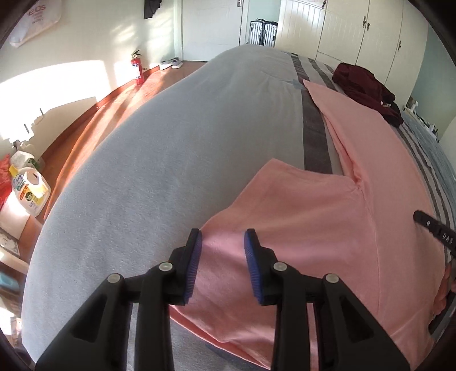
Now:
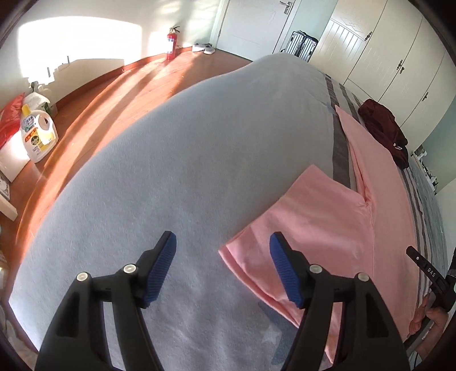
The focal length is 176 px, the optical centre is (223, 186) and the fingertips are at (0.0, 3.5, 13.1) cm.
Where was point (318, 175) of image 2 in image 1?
[280, 171]
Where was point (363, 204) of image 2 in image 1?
[352, 187]
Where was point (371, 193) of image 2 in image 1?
[360, 167]
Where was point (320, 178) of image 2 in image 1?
[283, 173]
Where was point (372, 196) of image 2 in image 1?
[363, 171]
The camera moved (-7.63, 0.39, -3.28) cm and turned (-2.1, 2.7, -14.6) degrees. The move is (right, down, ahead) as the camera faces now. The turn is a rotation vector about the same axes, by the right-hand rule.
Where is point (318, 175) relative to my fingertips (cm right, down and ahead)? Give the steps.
Same point in image 1: (280, 171)
Lens distortion: too large to triangulate
Depth ≈ 21.4 cm
Right of the camera ≈ 12.9 cm
Down from the camera ≈ -1.4 cm
From the fingertips = (right, down, depth) - fingertips = (12.9, -1.4, 21.4) - (0.0, 3.5, 13.1) = (12.9, -4.9, 8.3) cm
Is that point where the fingertips would close? no
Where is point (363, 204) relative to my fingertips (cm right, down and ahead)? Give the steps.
Same point in image 1: (352, 187)
Lens distortion: too large to triangulate
Depth ≈ 19.8 cm
Right of the camera ≈ 20.8 cm
Down from the camera ≈ 2.7 cm
From the fingertips = (right, down, depth) - fingertips = (20.8, 2.7, 19.8) - (0.0, 3.5, 13.1) = (20.8, -0.8, 6.7) cm
Is that point where the fingertips would close? no
